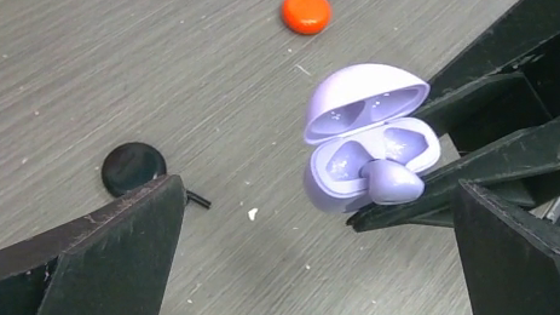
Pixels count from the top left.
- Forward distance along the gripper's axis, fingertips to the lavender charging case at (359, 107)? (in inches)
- Along where the gripper points, the separation between its tips and the lavender charging case at (359, 107) is 0.8 inches.
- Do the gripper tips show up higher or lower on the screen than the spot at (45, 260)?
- In the photo, the gripper tips appear higher than the spot at (45, 260).
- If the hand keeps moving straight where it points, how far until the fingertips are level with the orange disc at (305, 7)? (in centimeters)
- Only counting the approach direction, the orange disc at (305, 7) is forward of the fingertip plane by 31.7 centimeters.
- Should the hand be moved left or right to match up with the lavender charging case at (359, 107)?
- Compared with the jaws, the lavender charging case at (359, 107) is off to the right.
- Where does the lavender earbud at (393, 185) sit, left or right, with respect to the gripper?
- To line up with the lavender earbud at (393, 185), the gripper must shift right.
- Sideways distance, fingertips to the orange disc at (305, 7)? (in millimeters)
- Lining my fingers up with the orange disc at (305, 7) takes a sideways move of 17 millimeters to the left.
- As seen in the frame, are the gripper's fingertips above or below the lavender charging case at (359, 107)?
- The gripper's fingertips appear below the lavender charging case at (359, 107) in the frame.
